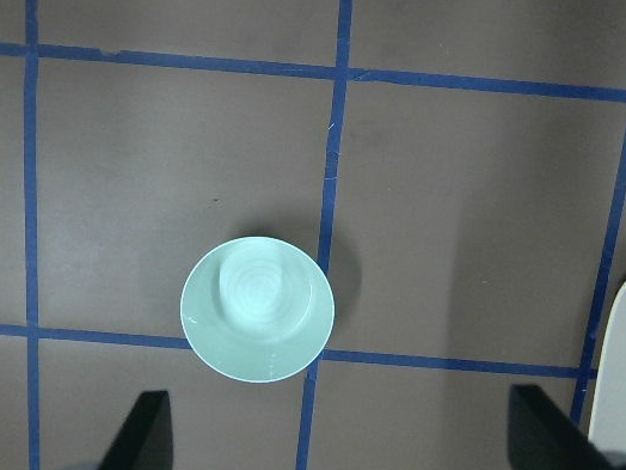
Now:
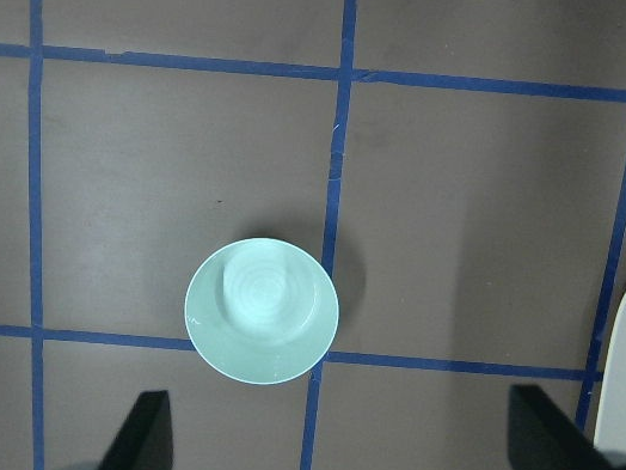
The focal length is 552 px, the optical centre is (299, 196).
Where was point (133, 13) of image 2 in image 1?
[129, 12]
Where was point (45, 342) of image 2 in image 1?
[41, 341]
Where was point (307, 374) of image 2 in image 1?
[303, 373]
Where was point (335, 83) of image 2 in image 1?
[330, 82]
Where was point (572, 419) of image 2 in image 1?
[569, 418]
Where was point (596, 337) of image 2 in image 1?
[590, 335]
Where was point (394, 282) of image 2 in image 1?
[390, 281]
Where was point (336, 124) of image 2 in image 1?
[331, 123]
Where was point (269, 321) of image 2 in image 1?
[265, 319]
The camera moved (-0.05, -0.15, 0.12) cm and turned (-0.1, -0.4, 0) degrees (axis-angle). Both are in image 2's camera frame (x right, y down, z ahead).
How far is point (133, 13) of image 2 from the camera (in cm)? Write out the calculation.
In image 1: (129, 12)
Lens distortion: small
Without the rotation = (129, 12) rotated by (0.1, 0.4, 0) degrees = (133, 11)
Disparity in y = 11 - 13 = -2 px, too small to triangulate
Depth ~ 43.0 cm
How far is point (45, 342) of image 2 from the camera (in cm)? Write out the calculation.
In image 1: (41, 341)
Lens distortion: small
Without the rotation = (41, 341) rotated by (0.1, 0.4, 0) degrees = (46, 340)
Disparity in y = 340 - 342 = -2 px, too small to triangulate
Depth ~ 48.2 cm
